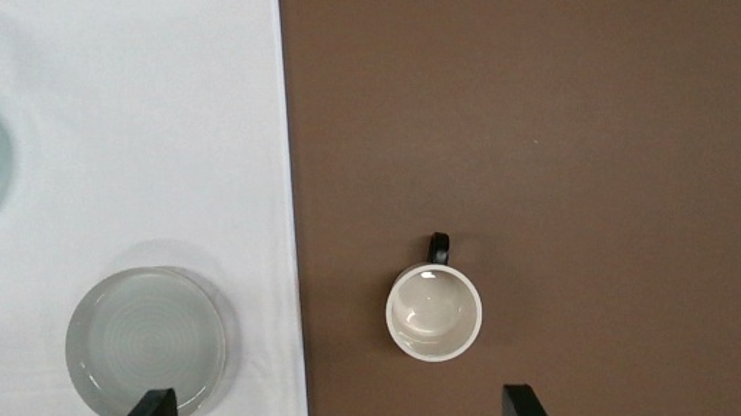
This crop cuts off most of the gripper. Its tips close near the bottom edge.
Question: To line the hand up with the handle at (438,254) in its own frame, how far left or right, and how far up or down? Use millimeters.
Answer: It's 81 mm right and 53 mm down.

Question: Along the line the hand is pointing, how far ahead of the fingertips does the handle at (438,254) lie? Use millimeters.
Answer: Around 429 mm forward.

